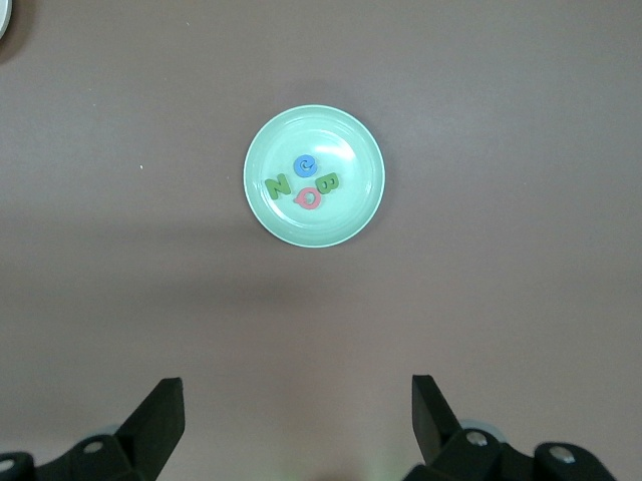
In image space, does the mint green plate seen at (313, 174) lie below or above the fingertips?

above

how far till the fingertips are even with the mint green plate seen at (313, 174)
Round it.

41 cm

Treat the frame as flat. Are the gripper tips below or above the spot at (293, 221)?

below

